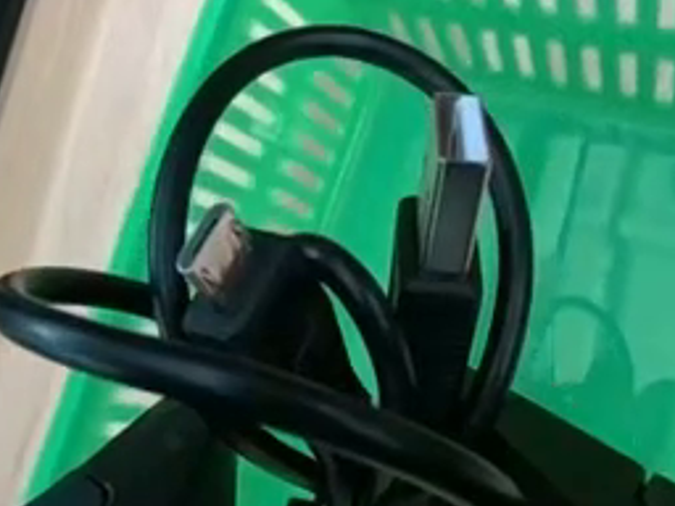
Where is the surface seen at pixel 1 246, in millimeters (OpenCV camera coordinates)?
(-101, -2, 247)

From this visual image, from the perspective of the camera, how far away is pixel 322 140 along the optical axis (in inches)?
7.76

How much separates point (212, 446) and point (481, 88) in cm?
13.6

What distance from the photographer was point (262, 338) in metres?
0.09

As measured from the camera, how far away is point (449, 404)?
0.299 ft

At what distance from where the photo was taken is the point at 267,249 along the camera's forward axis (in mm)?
92

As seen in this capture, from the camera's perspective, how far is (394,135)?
0.20m

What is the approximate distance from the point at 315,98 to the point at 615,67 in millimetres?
62

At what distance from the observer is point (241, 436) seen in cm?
8.3

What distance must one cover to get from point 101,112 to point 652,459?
0.17 meters

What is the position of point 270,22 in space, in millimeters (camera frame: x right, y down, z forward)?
(-14, -46, 171)

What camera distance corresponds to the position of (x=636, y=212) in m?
0.18

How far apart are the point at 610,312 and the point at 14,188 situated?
0.17 m

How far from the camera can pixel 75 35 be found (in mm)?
253

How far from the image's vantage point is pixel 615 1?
0.506ft

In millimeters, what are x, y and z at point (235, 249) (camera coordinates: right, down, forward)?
(-11, 0, 92)

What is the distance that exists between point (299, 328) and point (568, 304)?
0.334 ft

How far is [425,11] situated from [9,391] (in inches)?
6.03
